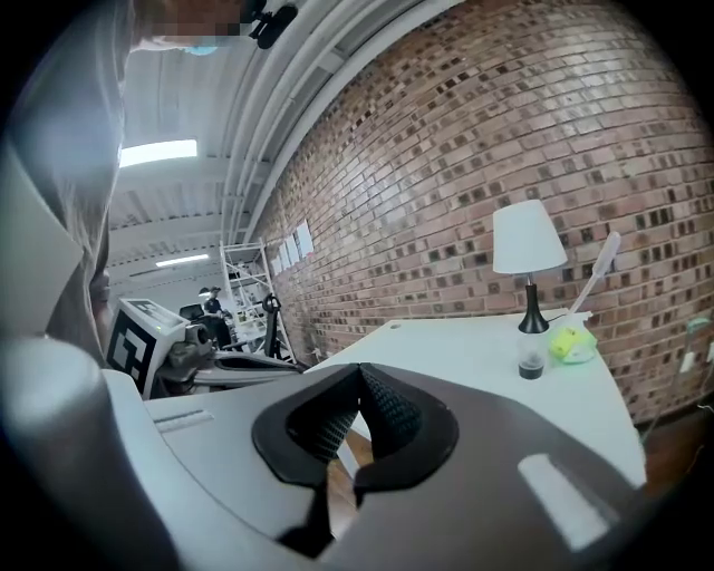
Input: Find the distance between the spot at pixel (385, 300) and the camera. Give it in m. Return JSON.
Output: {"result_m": 0.941}
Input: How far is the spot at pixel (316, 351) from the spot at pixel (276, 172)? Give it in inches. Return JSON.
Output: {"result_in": 83.6}
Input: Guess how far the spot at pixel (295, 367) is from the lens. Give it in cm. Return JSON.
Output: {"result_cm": 15.8}
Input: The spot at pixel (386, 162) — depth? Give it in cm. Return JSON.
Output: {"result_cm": 75.0}
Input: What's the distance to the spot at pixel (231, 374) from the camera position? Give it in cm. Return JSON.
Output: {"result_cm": 11.9}
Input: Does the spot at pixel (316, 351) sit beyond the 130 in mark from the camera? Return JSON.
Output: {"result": false}
